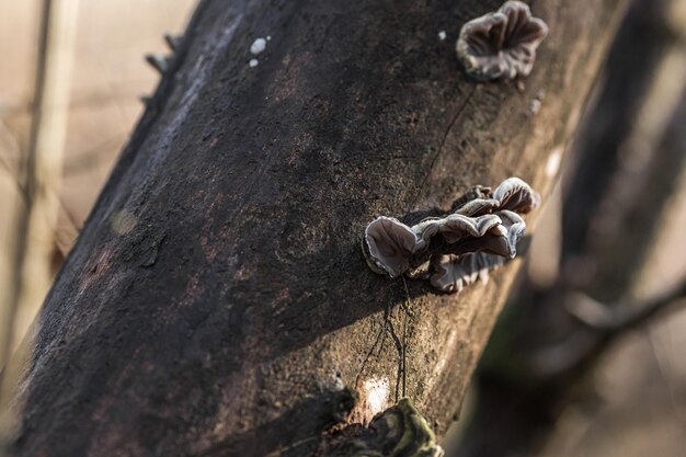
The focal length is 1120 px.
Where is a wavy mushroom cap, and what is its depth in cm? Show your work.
Location: (389, 246)
Endpoints: (385, 216), (395, 276)
Apparent size = sqrt((395 - 385)**2 + (276 - 216)**2) = 61 px
Actual size ~ 1.8 cm
Distance from the camera = focal length * actual size / apparent size = 1120 * 1.8 / 61 = 33.0 cm
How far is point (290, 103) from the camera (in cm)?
35.0
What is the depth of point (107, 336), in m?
0.310
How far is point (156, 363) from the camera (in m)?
0.304
